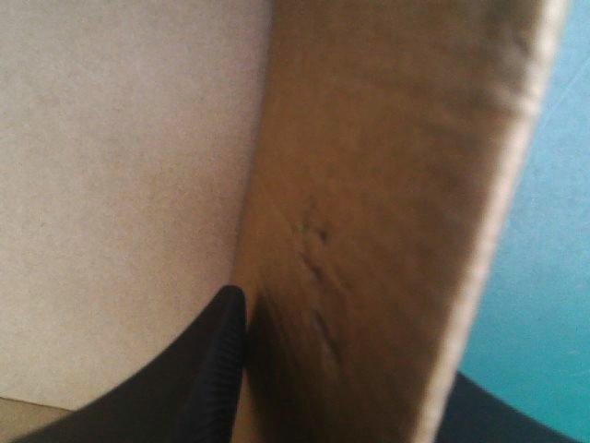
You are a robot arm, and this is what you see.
[request] what is distance of the point at 571,414 to the camera
Answer in cm.
[reply] As far as I can tell, the point at 571,414 is 17.8cm from the camera.
[request] How far into the scene is the point at 436,397, counting from the camera? Answer in cm.
[reply] From the viewpoint of this photo, the point at 436,397 is 6.4cm away.
[request] Tell me the distance between the point at 28,389 and the point at 436,397. Answer in cm.
[reply] In the real scene, the point at 28,389 and the point at 436,397 are separated by 18.6cm, point to point.
[request] Measure how far the point at 535,215 and the point at 439,356 are from each other. Answer in cm.
[reply] The real-world distance between the point at 535,215 and the point at 439,356 is approximately 11.5cm.
[request] Which of the point at 308,368 and the point at 150,425 is the camera farther from?
[reply] Comparing the point at 308,368 with the point at 150,425, the object at greater depth is the point at 308,368.
[request] distance between the point at 571,414 and the point at 150,425? Answer in cm.
[reply] Measured in 3D, the distance from the point at 571,414 to the point at 150,425 is 18.0cm.
[request] Relative to the point at 439,356, how far back does the point at 28,389 sit? Answer in cm.
[reply] The point at 28,389 is farther from the camera than the point at 439,356 by 12.6cm.
[request] Compute the depth of the point at 535,215 in camera coordinates. Answer in cm.
[reply] In this image, the depth of the point at 535,215 is roughly 15.7cm.
